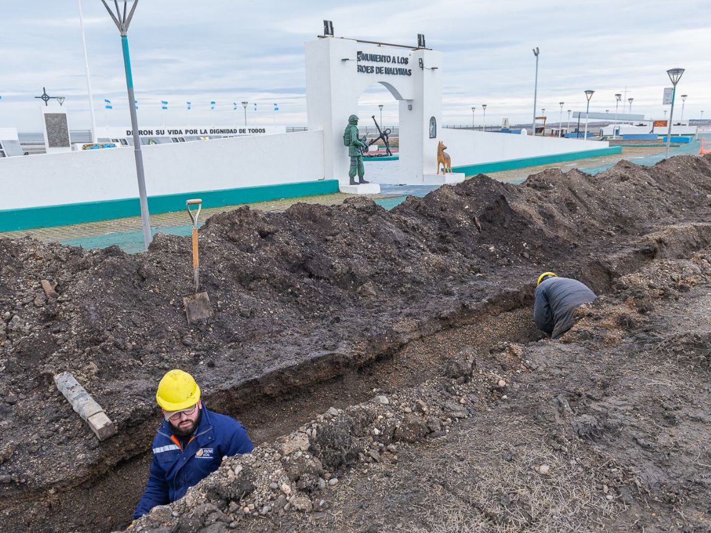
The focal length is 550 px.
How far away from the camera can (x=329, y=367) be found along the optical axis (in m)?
5.67

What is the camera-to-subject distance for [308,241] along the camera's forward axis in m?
7.78

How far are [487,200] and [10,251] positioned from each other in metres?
7.32

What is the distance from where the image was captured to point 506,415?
13.7 ft

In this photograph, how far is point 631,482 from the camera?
338 centimetres

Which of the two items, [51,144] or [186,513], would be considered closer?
[186,513]

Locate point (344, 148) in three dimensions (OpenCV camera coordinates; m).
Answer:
(-0.31, -3.37, 15.80)

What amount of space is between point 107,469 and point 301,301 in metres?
2.97

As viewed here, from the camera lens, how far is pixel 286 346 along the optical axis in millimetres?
5820

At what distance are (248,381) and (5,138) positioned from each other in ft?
80.7

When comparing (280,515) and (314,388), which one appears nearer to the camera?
(280,515)

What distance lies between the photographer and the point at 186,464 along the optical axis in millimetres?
3602

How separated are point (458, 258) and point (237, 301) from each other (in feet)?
12.1

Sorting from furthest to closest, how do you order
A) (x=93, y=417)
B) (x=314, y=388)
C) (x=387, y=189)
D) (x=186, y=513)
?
(x=387, y=189) > (x=314, y=388) > (x=93, y=417) > (x=186, y=513)

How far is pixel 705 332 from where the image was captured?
17.7ft

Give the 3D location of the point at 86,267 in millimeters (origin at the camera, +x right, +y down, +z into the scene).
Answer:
(-3001, 11, 6113)

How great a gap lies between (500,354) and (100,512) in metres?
3.64

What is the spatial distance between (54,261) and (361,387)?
12.2ft

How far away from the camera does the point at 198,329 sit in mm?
5883

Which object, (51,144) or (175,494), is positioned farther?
(51,144)

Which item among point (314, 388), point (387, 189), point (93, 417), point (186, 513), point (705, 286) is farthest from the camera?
point (387, 189)

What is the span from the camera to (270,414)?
5319 millimetres

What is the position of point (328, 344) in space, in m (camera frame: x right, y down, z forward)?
(-0.29, 0.83, 5.85)
